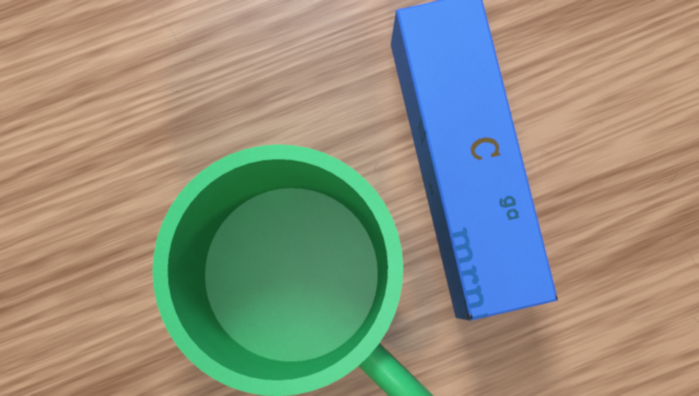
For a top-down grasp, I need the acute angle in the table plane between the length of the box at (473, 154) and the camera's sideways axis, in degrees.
~77 degrees

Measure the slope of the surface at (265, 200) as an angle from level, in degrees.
~0 degrees

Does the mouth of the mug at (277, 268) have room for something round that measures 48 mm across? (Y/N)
Y

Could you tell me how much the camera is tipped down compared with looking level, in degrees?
~83 degrees

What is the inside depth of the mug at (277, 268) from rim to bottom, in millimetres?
~65 mm

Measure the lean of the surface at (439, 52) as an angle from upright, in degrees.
~90 degrees

